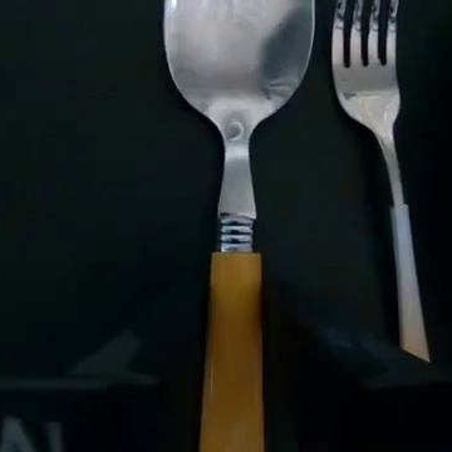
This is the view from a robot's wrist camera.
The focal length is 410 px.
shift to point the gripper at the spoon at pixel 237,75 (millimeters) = right by 0 / up by 57
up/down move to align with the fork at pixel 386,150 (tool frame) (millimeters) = up by 37
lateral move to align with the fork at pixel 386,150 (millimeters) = right by 45
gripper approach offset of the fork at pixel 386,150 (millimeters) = 25
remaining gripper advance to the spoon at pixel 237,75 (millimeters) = 26
